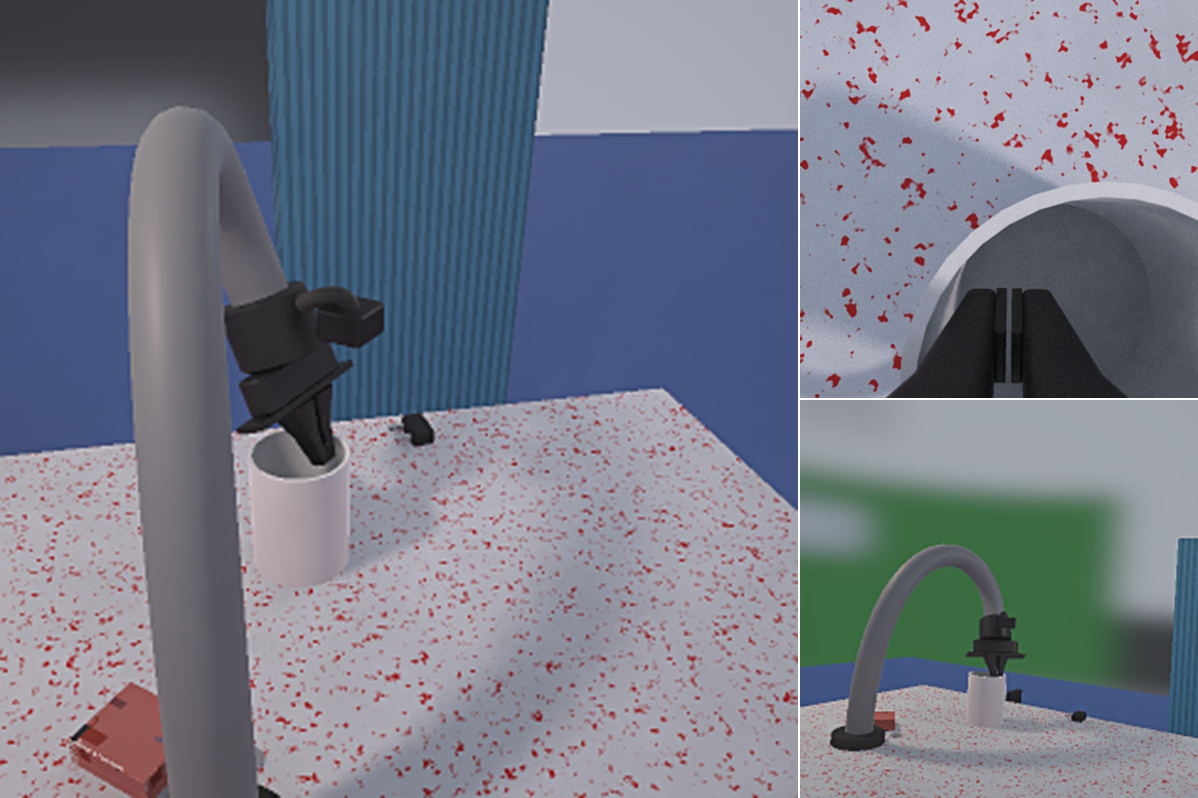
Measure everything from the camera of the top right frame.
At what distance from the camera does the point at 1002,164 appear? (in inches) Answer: approx. 7.9 inches
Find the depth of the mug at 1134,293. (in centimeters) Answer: approx. 19.5 centimeters
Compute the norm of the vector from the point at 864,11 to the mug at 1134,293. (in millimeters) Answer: approx. 151 millimeters
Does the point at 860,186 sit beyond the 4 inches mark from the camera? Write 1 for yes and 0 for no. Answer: 1
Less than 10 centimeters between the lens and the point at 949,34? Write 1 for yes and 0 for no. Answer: 0
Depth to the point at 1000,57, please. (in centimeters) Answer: approx. 20.2 centimeters
